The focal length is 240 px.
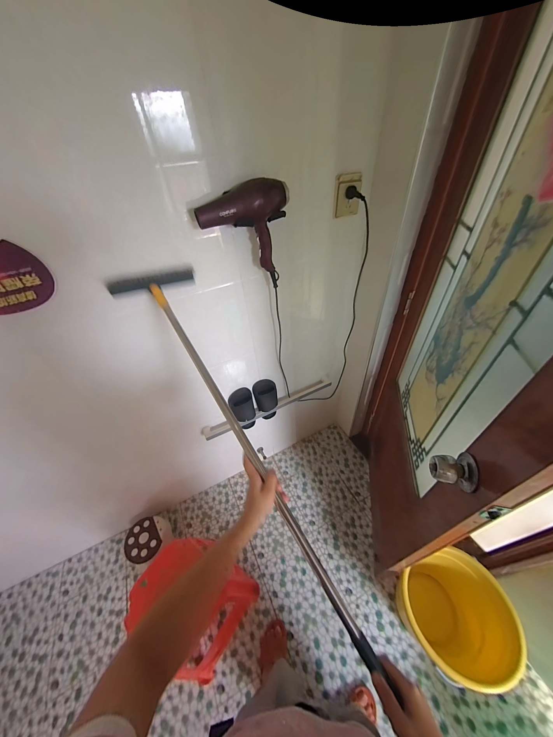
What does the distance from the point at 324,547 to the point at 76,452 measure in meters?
1.375

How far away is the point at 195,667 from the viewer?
37.95 inches

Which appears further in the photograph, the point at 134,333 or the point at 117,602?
the point at 117,602

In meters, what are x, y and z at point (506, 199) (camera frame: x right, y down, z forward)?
(0.431, -0.316, 0.448)

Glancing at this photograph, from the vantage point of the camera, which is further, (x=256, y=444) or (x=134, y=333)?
(x=256, y=444)

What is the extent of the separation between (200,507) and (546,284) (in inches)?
65.44

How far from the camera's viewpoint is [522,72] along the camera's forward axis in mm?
441

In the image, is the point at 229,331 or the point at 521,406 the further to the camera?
the point at 229,331

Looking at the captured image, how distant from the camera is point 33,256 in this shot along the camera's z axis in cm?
53.6

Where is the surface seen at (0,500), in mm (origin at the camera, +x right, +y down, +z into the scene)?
(-1245, 597, 1081)

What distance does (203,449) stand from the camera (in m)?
1.495

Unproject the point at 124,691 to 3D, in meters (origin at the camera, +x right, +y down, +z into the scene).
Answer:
(-0.166, 0.353, 0.262)

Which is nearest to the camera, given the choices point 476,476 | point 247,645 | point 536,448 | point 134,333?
point 536,448

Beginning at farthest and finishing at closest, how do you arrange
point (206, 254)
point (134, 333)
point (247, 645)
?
1. point (247, 645)
2. point (134, 333)
3. point (206, 254)

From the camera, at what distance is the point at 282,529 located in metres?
1.300

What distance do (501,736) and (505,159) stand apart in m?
1.768

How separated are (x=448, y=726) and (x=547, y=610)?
0.538m

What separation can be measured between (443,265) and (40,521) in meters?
2.053

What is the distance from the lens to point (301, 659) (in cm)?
98.3

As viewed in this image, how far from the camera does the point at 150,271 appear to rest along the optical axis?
65.9 cm

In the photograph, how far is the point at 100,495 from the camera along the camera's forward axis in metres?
1.343

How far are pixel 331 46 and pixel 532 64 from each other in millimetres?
618

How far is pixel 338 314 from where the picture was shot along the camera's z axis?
1.048m
